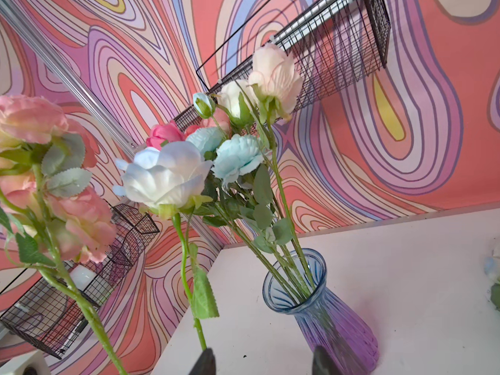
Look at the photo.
Question: In the image, which direction should the purple vase at (333,327) be nudged to increase its distance from the pink rose at (164,132), right or left?
Answer: right

Question: If the gripper's shell got scuffed by the purple vase at (333,327), which side, right or left in the camera's view, would the scuff most likely be on?
Answer: right

Question: Which direction in the picture, right or left, would the pink rose at (164,132) travel if it were pushed directly toward the gripper?
Answer: right

